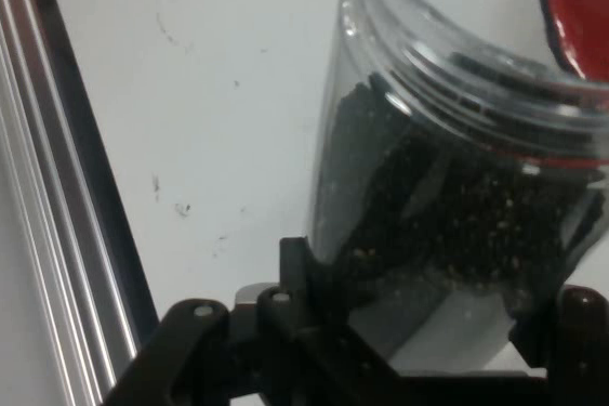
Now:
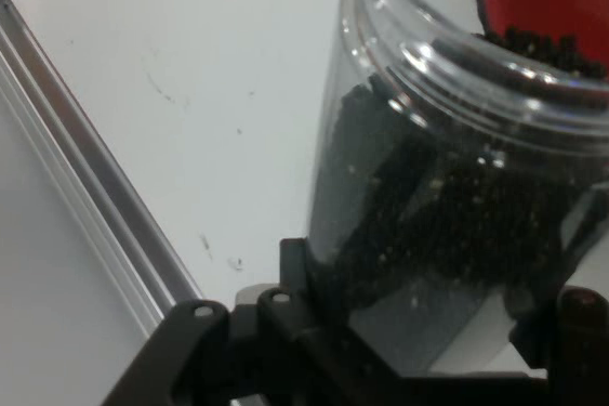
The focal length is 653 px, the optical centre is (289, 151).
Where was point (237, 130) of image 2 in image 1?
[235, 82]
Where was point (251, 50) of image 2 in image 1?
[278, 12]
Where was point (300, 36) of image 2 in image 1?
[332, 9]
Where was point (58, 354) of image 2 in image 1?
out of view
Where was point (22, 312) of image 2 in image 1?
out of view
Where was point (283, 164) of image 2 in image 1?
[273, 121]
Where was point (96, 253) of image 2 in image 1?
[15, 185]
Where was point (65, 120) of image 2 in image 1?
[27, 52]
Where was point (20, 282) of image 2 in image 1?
out of view
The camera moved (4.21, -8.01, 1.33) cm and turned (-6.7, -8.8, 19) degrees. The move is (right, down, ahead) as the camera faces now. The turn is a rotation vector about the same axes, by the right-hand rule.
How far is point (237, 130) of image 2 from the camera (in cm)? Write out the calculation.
Same point in image 1: (235, 82)
Lens distortion: small
With the camera's turn undone = (235, 82) rotated by (6.7, 8.8, -19) degrees = (301, 10)
Shift in y = 10 − 130 = -120 px
Pixels from centre = 10 − 151 = -141 px
Depth = (focal length × move down − pixels from centre × move ahead) ÷ shift = (653 × (-8.01) − (-141) × 1.33) ÷ (-120) = (-5230.53 − (-187.53)) ÷ (-120) = -5043 ÷ (-120) = 42.0 cm
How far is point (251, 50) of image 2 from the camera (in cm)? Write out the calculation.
Same point in image 1: (278, 12)
Lens distortion: small
With the camera's turn undone = (278, 12) rotated by (6.7, 8.8, -19) degrees = (319, -75)
Shift in y = -75 − 50 = -125 px
Pixels from centre = -75 − 151 = -226 px
Depth = (focal length × move down − pixels from centre × move ahead) ÷ shift = (653 × (-8.01) − (-226) × 1.33) ÷ (-125) = (-5230.53 − (-300.58)) ÷ (-125) = -4929.95 ÷ (-125) = 39.4 cm
